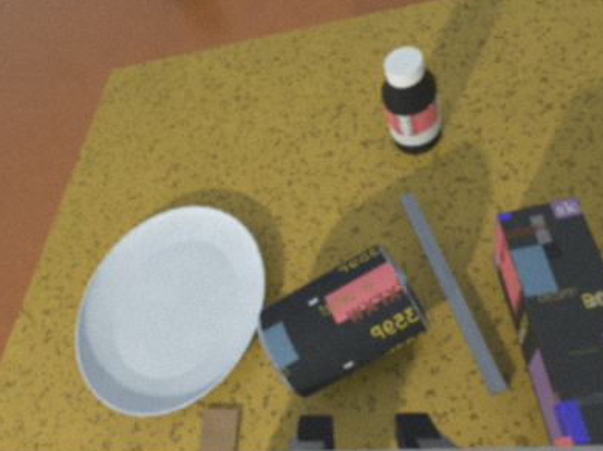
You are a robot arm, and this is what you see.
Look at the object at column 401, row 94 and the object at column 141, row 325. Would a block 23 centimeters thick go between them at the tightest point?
no

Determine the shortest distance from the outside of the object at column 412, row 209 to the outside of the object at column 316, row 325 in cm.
2

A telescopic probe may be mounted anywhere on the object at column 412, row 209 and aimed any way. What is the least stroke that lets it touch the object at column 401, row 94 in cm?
5

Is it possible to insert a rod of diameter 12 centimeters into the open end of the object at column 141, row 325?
yes

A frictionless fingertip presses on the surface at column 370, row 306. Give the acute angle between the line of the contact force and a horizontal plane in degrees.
68

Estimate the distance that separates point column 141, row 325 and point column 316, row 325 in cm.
22

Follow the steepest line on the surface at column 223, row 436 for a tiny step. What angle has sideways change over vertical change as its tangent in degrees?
90

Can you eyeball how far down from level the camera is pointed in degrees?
56

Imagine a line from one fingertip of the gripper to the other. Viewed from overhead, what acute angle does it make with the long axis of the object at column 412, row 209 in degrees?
75

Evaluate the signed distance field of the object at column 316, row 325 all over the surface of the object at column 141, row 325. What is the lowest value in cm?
2

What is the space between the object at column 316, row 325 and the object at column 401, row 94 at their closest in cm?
11

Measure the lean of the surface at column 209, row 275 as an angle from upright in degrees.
90

